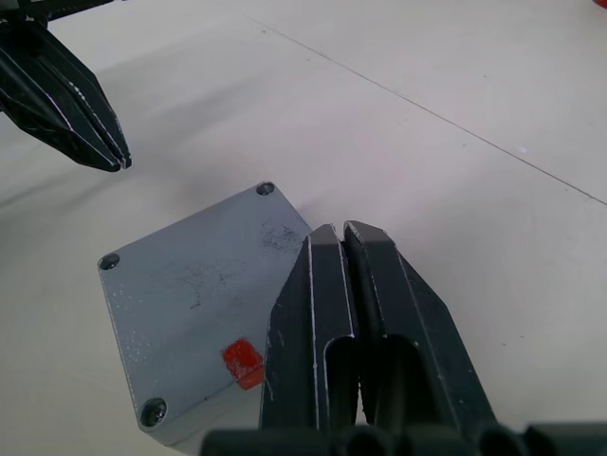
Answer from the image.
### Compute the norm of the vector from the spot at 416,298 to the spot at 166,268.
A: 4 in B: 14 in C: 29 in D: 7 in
A: 4 in

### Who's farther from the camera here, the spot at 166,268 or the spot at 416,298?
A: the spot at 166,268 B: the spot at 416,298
A: the spot at 166,268

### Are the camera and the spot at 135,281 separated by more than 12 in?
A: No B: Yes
A: No

